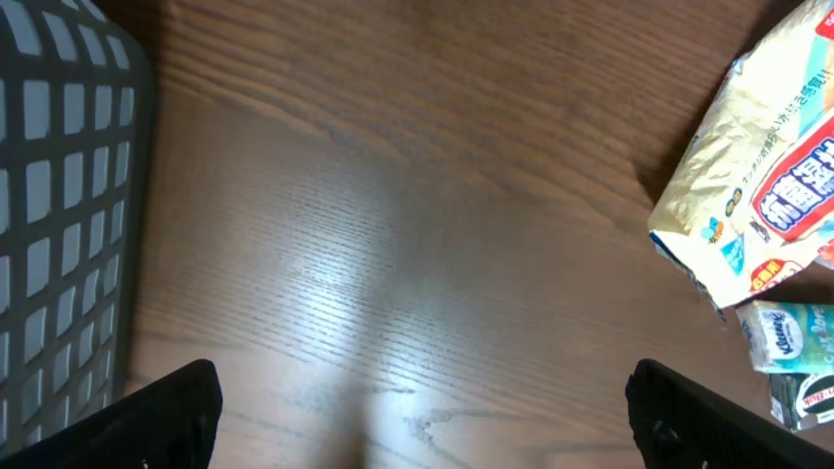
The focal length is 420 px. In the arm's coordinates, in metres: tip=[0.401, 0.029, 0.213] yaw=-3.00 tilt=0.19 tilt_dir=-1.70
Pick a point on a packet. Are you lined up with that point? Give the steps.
Packet: at (786, 327)
Going straight down, the gripper lands at: (403, 201)
Offset right in the image ≈ 0.287 m
Offset up in the image ≈ -0.090 m
Image right, in the arm's axes = (cos(yaw), sin(yaw)) = (cos(-3.00), sin(-3.00)) = (-0.990, -0.141)
Image up, in the arm's axes = (-sin(yaw), cos(yaw)) = (0.141, -0.990)
Move = offset right * image right + offset up * image up = 0.287 * (-0.990, -0.141) + (-0.090) * (0.141, -0.990) = (-0.297, 0.049) m
New position = tip + move = (0.401, 0.029) + (-0.297, 0.049) = (0.104, 0.078) m
Distance to move = sqrt((-0.297)^2 + 0.049^2) = 0.301 m
Lined up (within 0.02 m)? 0.301 >= 0.02, so no
